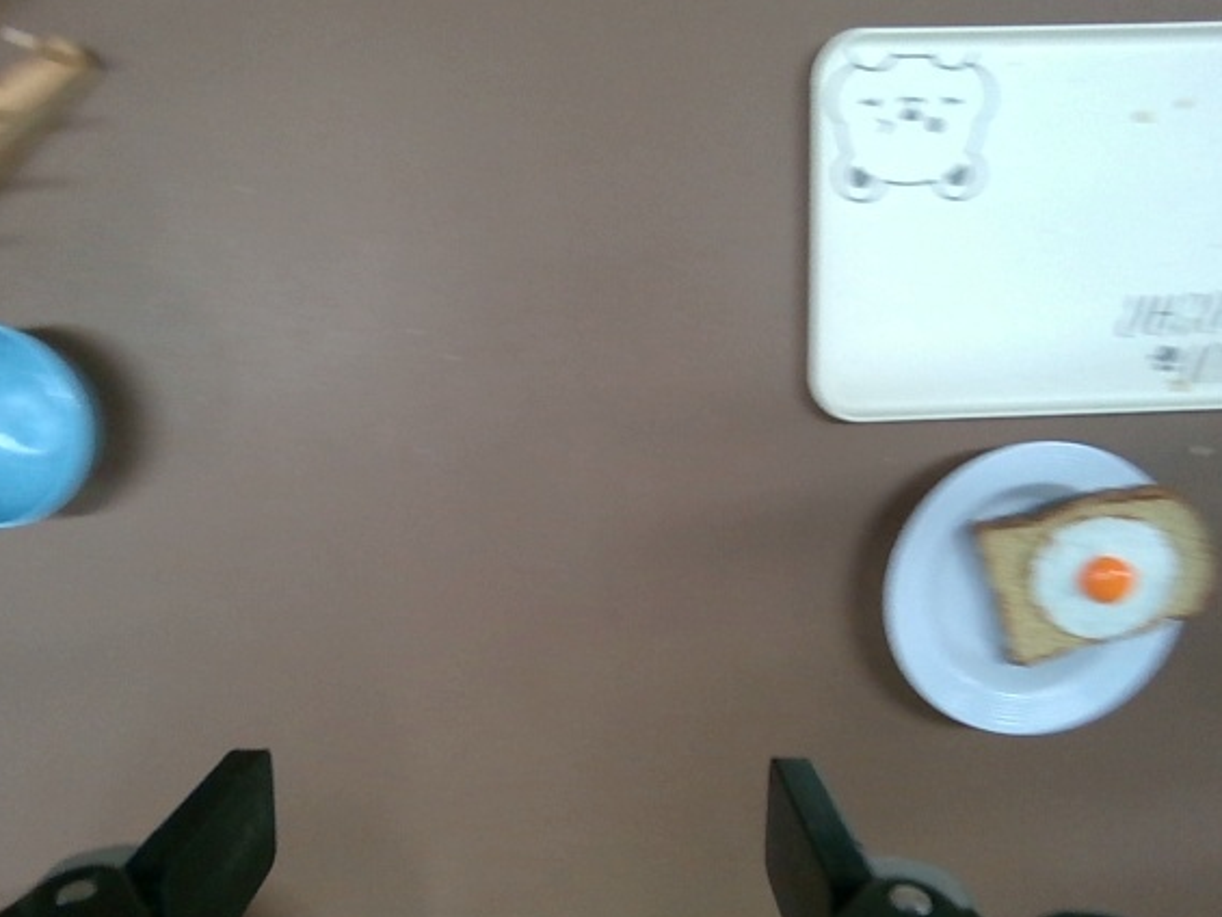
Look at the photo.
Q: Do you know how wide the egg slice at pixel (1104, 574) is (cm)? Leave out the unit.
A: 10.2
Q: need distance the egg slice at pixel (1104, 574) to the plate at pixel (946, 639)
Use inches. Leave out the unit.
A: 4.5
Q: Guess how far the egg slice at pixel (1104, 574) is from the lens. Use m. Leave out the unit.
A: 0.579
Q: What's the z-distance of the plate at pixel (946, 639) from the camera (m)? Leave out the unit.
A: 0.624
